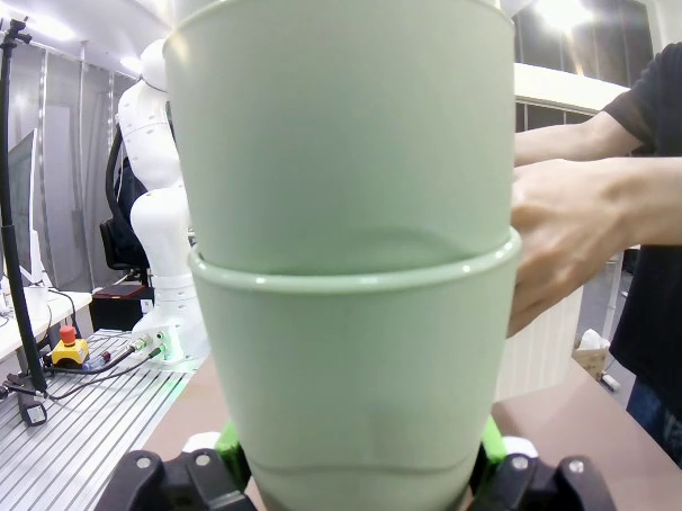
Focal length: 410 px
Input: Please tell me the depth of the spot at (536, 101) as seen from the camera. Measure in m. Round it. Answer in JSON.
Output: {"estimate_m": 5.42}
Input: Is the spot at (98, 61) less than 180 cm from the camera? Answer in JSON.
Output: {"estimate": false}
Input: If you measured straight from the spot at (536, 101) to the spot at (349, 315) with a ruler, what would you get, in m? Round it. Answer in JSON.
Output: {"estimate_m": 6.61}
